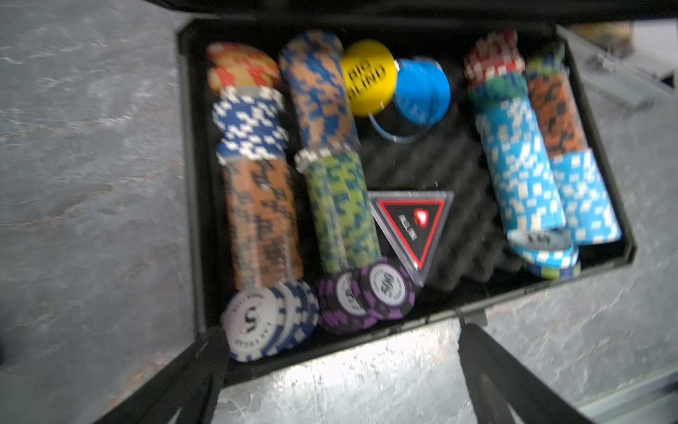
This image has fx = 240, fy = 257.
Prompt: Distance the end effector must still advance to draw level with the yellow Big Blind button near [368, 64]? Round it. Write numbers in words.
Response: Five inches.

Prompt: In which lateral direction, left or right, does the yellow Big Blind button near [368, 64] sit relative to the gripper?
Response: Right.

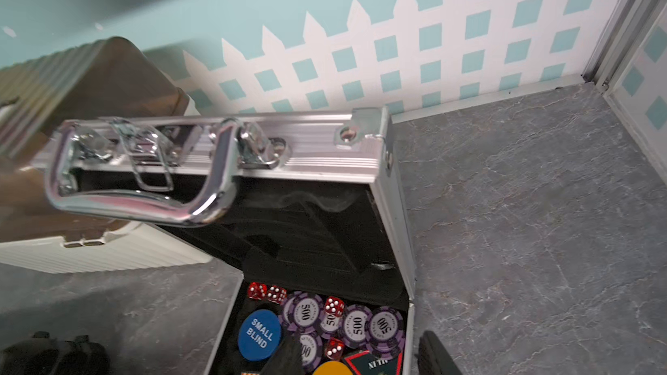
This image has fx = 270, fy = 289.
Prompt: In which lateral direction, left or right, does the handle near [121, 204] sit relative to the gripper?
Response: Left.

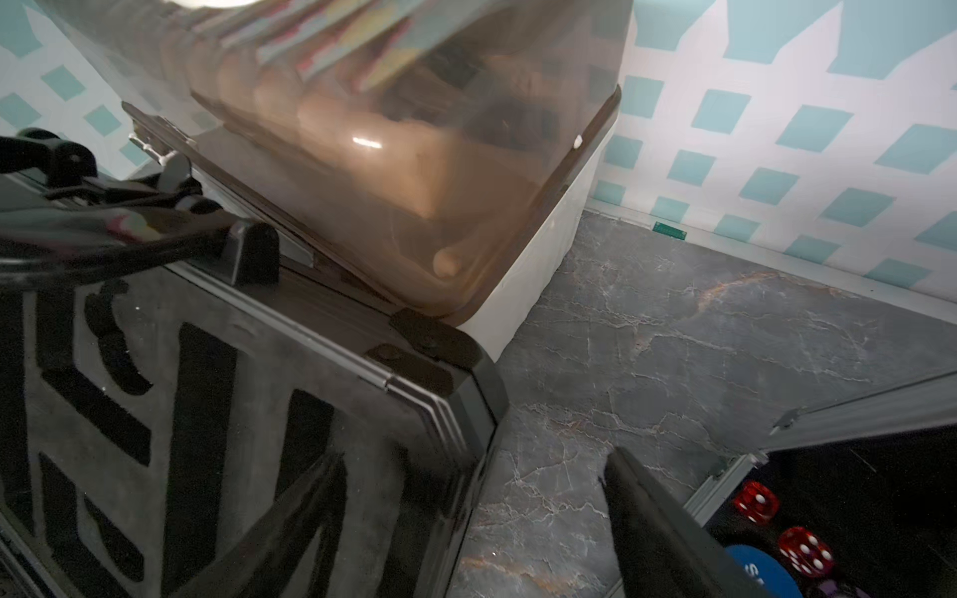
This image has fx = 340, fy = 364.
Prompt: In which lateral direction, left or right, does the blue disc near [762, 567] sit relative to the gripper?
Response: Right.

